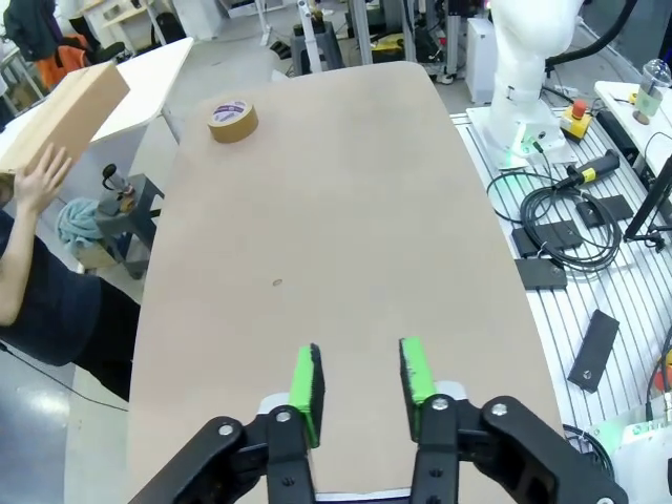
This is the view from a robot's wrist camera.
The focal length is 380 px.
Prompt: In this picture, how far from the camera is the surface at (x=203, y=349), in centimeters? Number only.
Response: 52.1

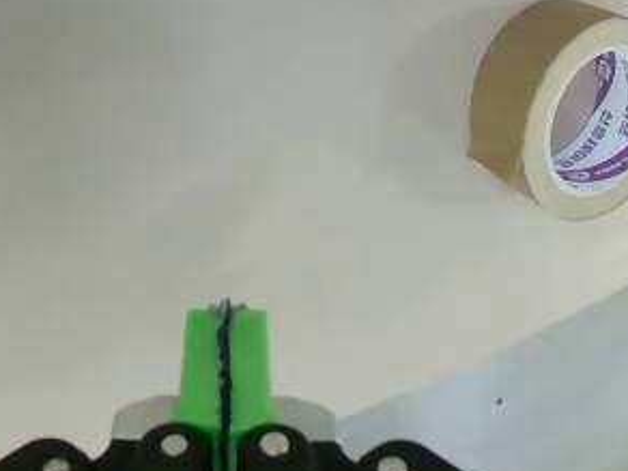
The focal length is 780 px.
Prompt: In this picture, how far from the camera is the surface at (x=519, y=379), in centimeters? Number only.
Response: 194.5

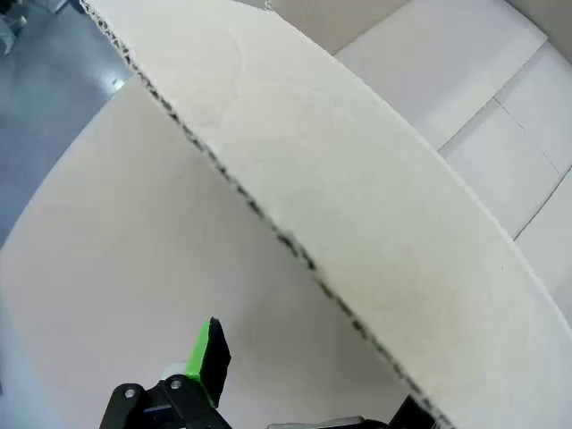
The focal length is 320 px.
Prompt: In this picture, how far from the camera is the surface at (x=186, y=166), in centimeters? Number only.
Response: 27.8

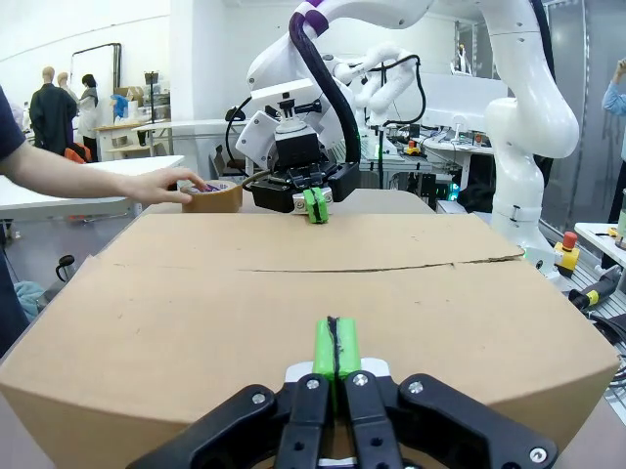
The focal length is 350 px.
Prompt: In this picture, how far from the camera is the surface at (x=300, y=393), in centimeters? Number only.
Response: 9.8

